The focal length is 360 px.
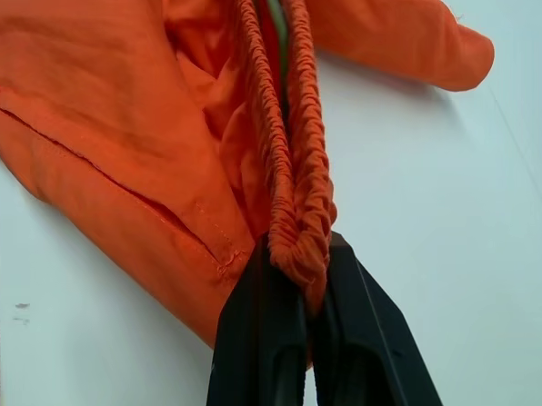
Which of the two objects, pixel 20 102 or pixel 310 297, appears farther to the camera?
pixel 20 102

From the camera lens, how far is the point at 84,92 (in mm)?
143

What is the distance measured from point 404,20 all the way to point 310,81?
0.19 m

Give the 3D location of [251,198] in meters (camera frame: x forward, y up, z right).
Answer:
(0.120, 0.002, -0.007)

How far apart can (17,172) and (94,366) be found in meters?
0.09

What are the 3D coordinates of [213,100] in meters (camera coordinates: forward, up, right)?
(0.147, 0.042, -0.024)

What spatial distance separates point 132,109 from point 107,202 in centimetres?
4.1

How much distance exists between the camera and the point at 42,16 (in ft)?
0.48

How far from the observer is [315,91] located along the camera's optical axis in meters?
0.08

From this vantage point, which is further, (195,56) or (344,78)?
(344,78)

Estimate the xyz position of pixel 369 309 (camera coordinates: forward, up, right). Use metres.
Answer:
(0.064, -0.019, 0.017)

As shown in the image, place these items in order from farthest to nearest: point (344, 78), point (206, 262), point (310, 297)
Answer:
point (344, 78) → point (206, 262) → point (310, 297)

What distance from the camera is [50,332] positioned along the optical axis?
14.8 centimetres

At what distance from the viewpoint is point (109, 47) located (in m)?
0.15

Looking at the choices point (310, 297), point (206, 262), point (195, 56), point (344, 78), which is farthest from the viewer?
point (344, 78)

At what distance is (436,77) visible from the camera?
0.26 m

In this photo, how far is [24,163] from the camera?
0.437ft

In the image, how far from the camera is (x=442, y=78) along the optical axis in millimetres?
262

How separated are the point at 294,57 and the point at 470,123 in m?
0.28

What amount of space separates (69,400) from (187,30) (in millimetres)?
167

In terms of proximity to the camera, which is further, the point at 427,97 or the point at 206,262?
the point at 427,97

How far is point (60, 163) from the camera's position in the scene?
0.13m

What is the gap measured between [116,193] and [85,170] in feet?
0.05
